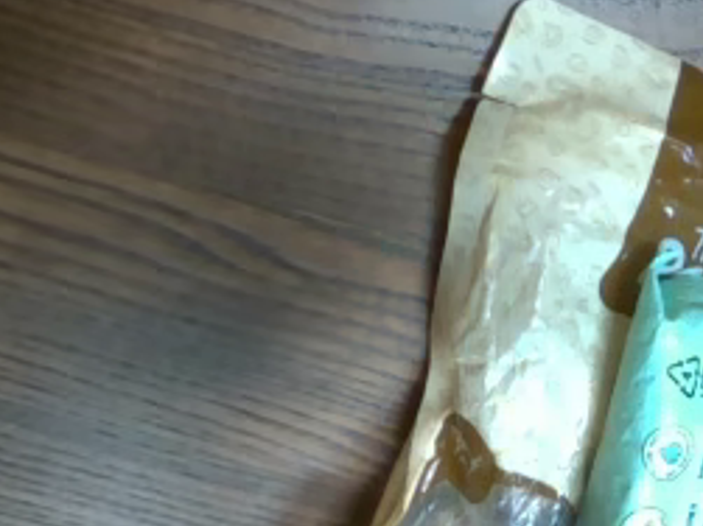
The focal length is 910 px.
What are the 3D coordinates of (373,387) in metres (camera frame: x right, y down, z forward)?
(0.006, 0.033, 0.247)

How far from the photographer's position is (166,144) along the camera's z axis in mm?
225

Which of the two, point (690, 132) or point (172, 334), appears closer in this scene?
point (690, 132)

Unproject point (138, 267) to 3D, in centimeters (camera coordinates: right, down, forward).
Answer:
(-5.5, 0.1, 23.5)

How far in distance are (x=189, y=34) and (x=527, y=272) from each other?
0.323 ft

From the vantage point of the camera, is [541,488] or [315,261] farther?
[315,261]

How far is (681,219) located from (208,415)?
132mm

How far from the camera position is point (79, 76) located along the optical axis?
220 mm

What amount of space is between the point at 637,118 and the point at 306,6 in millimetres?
83

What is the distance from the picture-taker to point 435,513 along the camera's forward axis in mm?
225

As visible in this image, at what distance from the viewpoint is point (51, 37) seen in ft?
0.71

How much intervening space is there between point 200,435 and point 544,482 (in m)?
0.09

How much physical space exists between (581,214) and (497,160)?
0.02 meters

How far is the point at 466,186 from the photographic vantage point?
0.22 meters

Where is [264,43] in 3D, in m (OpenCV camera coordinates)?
(-0.021, -0.053, 0.219)

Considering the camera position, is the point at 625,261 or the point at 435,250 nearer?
the point at 625,261

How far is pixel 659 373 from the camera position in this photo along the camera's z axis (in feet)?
0.66

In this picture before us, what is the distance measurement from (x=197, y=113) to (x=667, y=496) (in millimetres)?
141

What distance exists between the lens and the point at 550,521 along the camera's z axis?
215 millimetres

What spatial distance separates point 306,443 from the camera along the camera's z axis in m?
0.25

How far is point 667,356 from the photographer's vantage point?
0.20 meters
